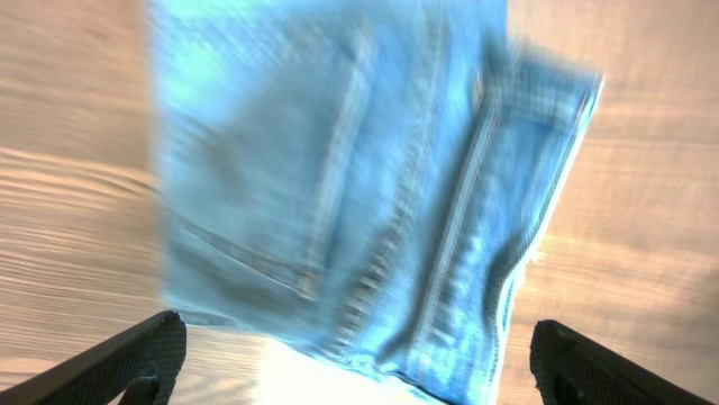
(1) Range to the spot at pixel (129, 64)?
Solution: 232mm.
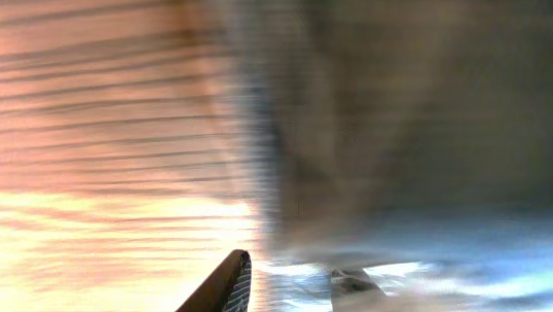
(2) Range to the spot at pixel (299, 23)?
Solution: 73mm.
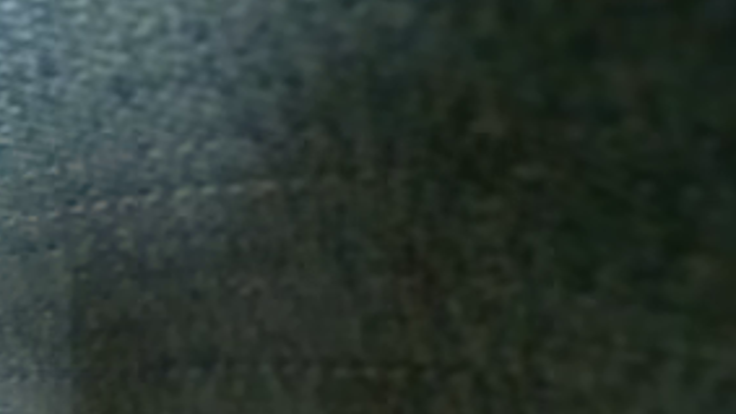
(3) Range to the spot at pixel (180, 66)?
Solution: 62mm.
